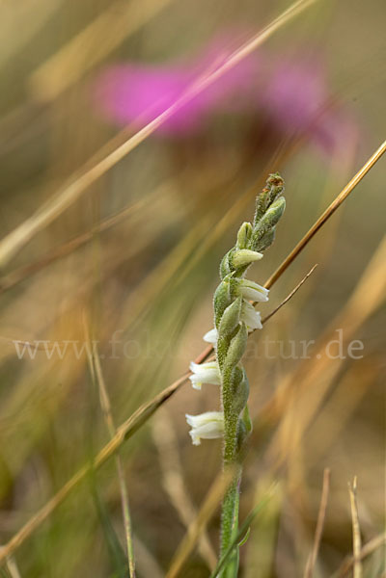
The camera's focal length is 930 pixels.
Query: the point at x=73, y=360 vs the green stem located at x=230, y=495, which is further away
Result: The point at x=73, y=360.
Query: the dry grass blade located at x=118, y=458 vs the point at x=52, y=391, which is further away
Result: The point at x=52, y=391.
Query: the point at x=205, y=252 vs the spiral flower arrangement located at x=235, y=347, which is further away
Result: The point at x=205, y=252.
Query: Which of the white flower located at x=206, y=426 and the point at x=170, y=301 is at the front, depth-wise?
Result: The white flower located at x=206, y=426.
